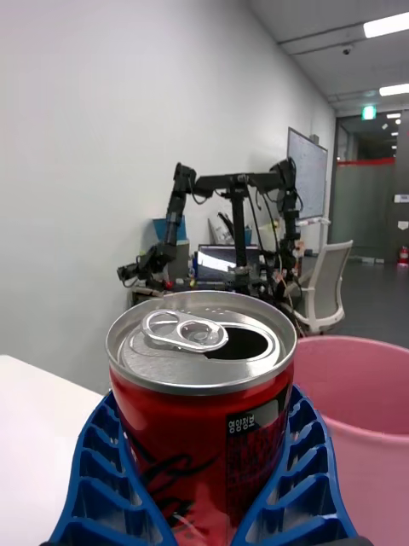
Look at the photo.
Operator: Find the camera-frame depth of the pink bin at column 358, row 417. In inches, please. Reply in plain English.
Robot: The camera is separated from the pink bin at column 358, row 417 by 14.0 inches.
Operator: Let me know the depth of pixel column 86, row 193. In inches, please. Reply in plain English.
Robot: Looking through the camera, pixel column 86, row 193 is about 62.8 inches away.
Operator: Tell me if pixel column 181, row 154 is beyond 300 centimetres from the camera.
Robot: no
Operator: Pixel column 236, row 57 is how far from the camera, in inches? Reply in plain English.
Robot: In camera coordinates, pixel column 236, row 57 has a depth of 105.6 inches.
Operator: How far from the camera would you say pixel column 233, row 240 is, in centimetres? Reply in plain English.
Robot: The distance between the lens and pixel column 233, row 240 is 262.9 centimetres.
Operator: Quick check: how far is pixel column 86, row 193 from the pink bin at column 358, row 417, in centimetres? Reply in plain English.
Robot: Straight-line distance, pixel column 86, row 193 to the pink bin at column 358, row 417: 153.3 centimetres.
